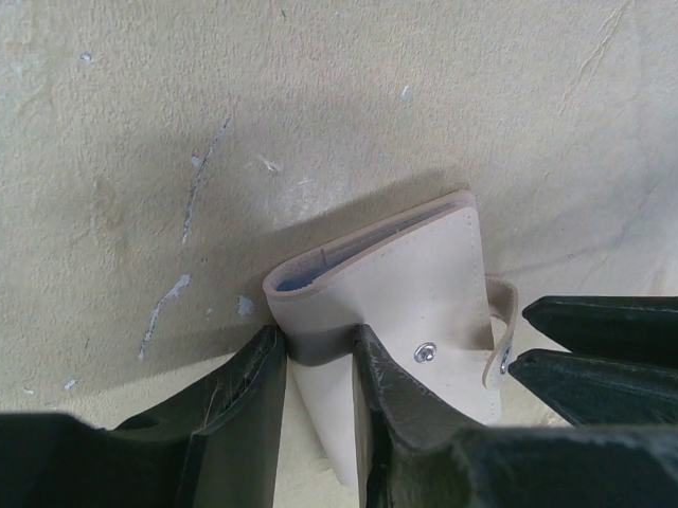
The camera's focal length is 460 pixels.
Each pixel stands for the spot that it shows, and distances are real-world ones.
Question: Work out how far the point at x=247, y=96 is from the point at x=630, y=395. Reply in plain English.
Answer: I'd say 128 mm.

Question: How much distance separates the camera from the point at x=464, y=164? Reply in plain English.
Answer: I'd estimate 157 mm.

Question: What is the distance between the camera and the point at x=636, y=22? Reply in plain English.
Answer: 164 mm.

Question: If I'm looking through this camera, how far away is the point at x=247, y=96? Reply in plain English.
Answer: Depth: 116 mm.

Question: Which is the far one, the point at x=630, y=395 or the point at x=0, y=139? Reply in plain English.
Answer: My answer is the point at x=630, y=395.

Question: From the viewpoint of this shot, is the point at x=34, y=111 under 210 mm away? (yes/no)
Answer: yes

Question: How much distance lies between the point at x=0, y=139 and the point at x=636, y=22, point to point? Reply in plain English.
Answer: Estimated: 202 mm.

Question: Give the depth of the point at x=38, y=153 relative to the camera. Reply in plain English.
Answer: 102 mm or so.

